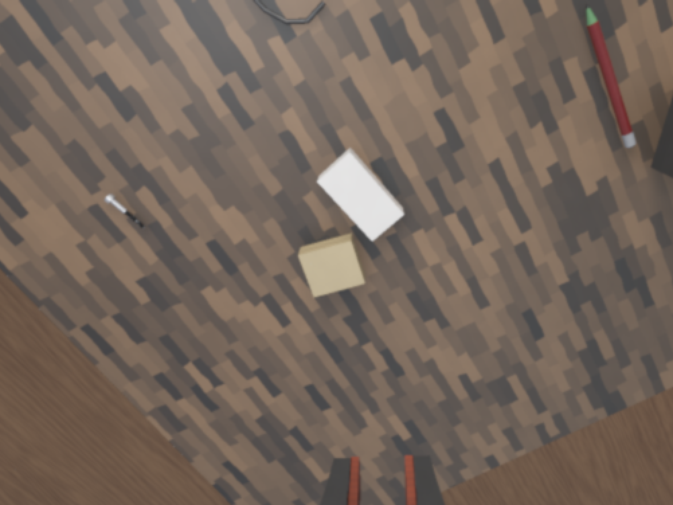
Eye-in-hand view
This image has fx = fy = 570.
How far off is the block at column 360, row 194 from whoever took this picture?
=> Roughly 40.9 cm.
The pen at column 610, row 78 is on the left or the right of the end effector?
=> Right.
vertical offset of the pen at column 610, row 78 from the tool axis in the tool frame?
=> Up: 8.3 cm.
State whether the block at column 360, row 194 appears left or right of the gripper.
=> Left.
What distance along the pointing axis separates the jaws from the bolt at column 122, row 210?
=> Roughly 28.8 cm.
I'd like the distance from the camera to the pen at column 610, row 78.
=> Roughly 39.2 cm.
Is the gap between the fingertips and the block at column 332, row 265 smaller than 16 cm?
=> No.
